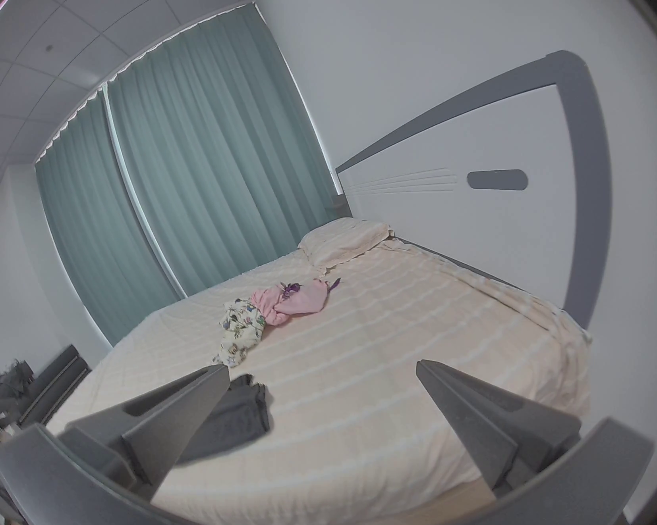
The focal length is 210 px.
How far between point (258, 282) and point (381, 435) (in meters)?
1.040

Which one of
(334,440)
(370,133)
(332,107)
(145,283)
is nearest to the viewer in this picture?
(334,440)

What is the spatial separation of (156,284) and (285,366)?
6.705ft

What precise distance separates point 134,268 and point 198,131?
1.508 metres

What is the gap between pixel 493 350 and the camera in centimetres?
30.8

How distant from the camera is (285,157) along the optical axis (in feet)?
5.394

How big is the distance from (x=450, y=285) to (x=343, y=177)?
3.568ft

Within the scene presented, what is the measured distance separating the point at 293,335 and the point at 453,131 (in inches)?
27.00

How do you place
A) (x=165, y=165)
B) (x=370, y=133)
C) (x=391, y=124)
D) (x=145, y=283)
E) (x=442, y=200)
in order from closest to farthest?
1. (x=442, y=200)
2. (x=391, y=124)
3. (x=370, y=133)
4. (x=165, y=165)
5. (x=145, y=283)

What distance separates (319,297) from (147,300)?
216.9 centimetres

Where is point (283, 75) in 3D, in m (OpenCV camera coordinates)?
(-0.371, -1.657, 1.408)

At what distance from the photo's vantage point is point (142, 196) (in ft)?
4.730

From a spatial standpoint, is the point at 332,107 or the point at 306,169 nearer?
the point at 332,107

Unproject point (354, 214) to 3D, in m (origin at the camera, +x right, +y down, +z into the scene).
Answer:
(0.186, -0.343, 1.440)

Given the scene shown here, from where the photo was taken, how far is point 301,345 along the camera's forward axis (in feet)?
1.775

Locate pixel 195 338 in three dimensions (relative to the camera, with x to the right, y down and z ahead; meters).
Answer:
(-0.584, 0.337, 0.769)

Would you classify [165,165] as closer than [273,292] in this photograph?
No

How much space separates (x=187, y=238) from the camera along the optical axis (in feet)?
5.435

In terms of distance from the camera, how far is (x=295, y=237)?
74.18 inches

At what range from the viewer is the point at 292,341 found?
570mm

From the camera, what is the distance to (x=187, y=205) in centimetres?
157.6

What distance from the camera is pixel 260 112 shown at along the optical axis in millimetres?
1483

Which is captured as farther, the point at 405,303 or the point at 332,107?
the point at 332,107
